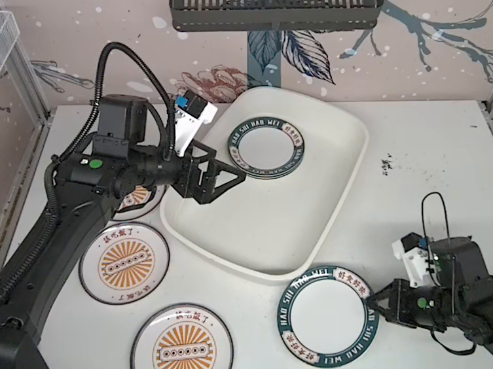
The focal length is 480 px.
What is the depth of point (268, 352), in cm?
84.3
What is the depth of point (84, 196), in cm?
54.4
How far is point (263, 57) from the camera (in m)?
1.172
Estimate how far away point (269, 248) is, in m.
0.974
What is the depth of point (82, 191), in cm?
55.1
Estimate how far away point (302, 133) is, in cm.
114.8
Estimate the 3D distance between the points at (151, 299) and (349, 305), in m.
0.366
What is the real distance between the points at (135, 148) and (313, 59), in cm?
64.5
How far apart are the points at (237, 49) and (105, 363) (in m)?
0.727
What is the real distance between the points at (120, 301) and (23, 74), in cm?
61.7
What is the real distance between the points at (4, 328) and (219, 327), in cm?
50.1
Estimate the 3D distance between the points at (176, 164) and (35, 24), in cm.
62.6
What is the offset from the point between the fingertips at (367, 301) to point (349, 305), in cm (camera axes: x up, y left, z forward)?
-0.8, 3.0, 0.8
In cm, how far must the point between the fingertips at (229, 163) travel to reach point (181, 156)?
10.4
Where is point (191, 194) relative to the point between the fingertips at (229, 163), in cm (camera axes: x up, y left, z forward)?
-4.2, 5.3, -8.0
